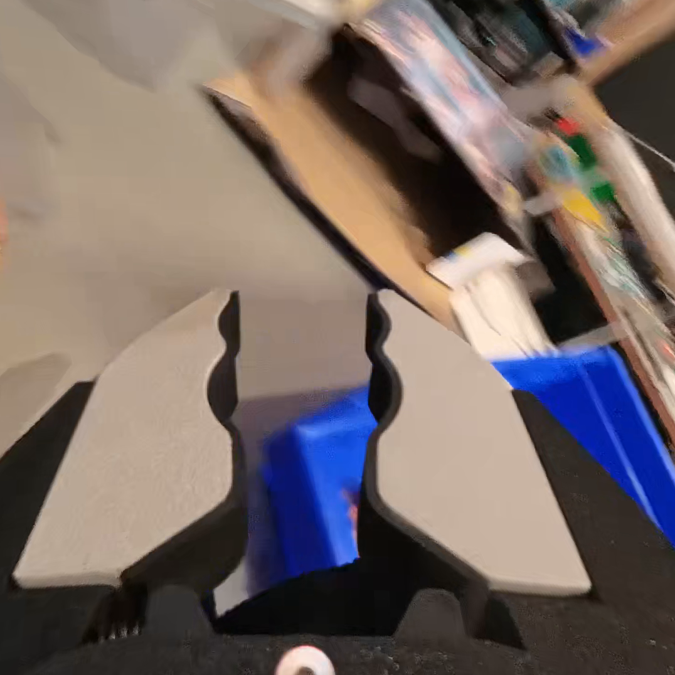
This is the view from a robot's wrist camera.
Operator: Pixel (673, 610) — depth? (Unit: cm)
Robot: 6.4 cm
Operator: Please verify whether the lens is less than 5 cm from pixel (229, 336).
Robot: no
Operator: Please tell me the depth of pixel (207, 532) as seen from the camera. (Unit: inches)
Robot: 2.7 in
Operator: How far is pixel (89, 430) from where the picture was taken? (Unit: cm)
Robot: 8.0 cm
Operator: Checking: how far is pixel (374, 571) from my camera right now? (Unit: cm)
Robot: 7.8 cm
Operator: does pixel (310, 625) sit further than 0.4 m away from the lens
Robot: no
